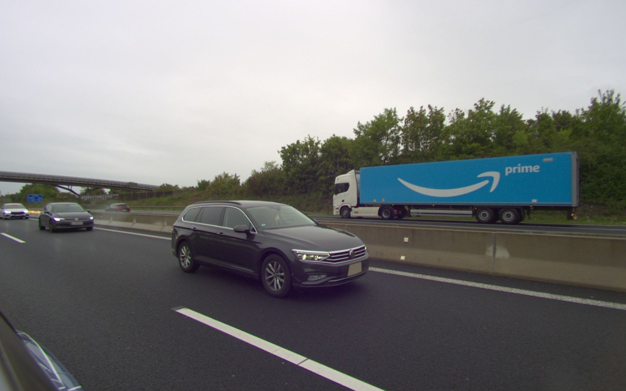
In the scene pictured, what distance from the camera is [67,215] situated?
16853mm

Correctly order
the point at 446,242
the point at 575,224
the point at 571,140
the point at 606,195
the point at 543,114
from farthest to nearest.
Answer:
1. the point at 543,114
2. the point at 571,140
3. the point at 575,224
4. the point at 606,195
5. the point at 446,242

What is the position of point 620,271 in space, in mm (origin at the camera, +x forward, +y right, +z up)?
(5255, 4834, -1158)

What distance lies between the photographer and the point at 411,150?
3680 centimetres

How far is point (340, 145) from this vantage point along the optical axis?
41133mm

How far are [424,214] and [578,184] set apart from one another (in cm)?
877

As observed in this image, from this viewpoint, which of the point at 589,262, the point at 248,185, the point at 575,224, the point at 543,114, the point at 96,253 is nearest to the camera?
the point at 589,262

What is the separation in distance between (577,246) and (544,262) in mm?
559

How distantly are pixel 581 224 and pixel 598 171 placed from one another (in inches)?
179

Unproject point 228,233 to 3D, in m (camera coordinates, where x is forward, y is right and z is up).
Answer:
(5.89, -1.51, -0.66)

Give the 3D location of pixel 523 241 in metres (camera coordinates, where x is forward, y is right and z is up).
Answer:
(6.17, 3.90, -0.83)

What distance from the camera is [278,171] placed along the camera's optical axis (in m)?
50.4

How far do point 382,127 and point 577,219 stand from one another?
63.0 feet

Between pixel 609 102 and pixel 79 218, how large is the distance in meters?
37.5

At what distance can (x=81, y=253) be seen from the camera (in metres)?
9.80

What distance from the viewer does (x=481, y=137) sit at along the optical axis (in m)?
31.7

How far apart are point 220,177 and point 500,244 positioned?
59685 millimetres

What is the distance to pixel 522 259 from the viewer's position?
6.12 metres

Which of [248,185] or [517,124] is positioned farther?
[248,185]

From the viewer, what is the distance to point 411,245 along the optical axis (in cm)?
755

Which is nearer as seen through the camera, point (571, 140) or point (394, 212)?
point (394, 212)

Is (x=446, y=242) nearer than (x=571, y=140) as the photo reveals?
Yes

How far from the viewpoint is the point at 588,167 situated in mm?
17405
